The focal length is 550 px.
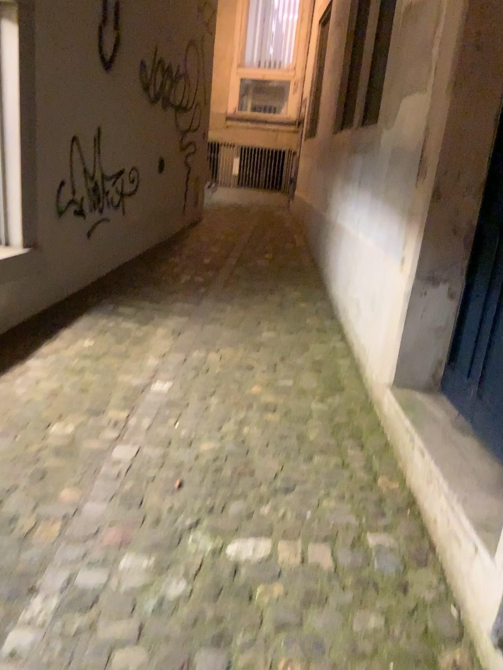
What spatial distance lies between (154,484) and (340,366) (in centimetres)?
137

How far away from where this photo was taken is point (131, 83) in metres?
3.95

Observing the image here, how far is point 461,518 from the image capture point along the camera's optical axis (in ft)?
5.08

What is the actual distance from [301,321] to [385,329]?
43.8 inches

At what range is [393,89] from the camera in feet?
8.82

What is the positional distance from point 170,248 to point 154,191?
0.51 m

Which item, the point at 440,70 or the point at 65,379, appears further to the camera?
the point at 65,379

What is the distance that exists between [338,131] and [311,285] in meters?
1.30

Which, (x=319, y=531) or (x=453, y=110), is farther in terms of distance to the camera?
(x=453, y=110)

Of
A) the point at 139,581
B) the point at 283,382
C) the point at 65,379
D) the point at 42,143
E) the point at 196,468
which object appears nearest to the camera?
the point at 139,581

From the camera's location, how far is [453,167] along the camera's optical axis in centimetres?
210

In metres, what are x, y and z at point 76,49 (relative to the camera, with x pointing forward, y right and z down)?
(3.10, -0.98, -1.56)

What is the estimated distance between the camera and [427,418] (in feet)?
7.04

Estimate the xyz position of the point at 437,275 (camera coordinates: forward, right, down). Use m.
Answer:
(2.20, 0.74, -0.21)

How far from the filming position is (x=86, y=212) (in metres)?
3.54

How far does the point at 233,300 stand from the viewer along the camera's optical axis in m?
3.80

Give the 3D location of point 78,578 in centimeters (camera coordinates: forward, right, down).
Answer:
(152, -47, 69)

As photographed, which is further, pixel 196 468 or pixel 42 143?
pixel 42 143

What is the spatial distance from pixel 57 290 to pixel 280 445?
71.2 inches

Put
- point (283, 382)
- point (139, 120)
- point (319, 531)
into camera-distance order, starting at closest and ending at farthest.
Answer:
point (319, 531) → point (283, 382) → point (139, 120)

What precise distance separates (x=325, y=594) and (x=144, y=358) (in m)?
1.59

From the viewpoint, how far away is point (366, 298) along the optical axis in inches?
111

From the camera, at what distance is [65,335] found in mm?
2965
